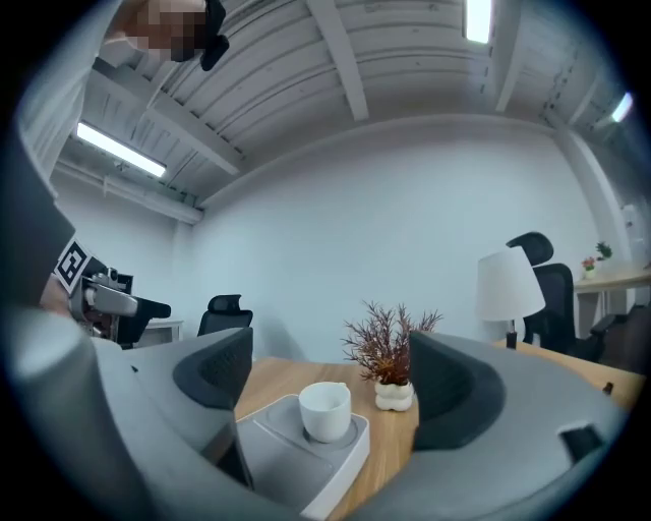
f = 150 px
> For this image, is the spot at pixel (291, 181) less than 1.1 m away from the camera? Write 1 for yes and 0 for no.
0
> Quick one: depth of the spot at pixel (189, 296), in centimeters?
193.4 cm
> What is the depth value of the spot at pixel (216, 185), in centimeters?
195.7 cm
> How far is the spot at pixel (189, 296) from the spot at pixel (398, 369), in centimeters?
291.5 cm
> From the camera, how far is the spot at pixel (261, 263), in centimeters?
144.2 cm
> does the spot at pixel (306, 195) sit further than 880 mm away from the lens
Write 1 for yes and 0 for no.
1
